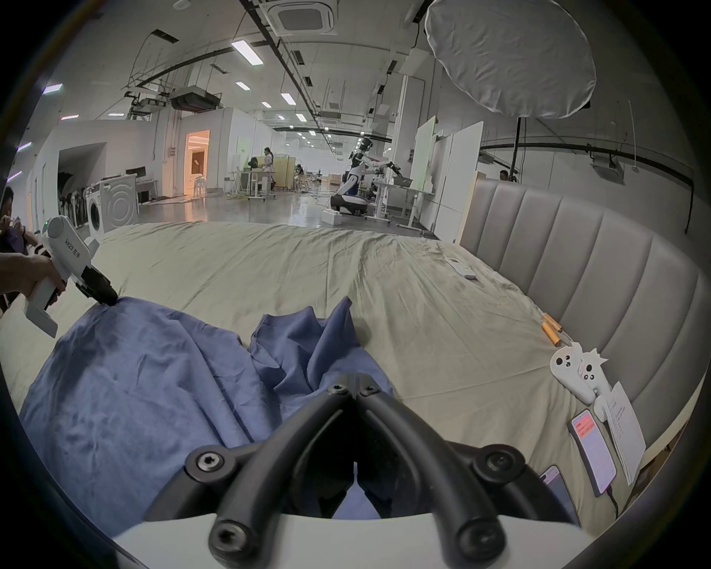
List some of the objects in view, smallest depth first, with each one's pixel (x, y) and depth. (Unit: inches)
- white remote control: [464, 271], 23.8 in
- white board: [461, 168], 90.3 in
- white board: [424, 138], 128.4 in
- white board: [243, 145], 211.8 in

